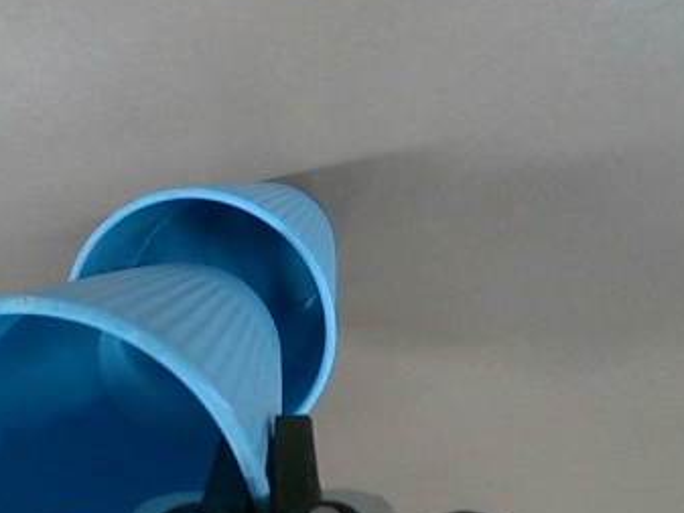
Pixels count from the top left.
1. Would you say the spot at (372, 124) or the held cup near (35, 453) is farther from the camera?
Farther: the spot at (372, 124)
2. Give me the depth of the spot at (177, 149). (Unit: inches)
Roughly 13.0in.
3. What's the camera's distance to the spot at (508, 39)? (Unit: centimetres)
Around 30.4cm.
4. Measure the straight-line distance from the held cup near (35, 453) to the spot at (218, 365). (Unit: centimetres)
I'd say 8.7cm.
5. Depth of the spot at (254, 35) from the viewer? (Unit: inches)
It's roughly 12.4in from the lens.
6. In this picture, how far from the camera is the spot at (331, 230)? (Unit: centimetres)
The spot at (331, 230) sits about 33.1cm away.
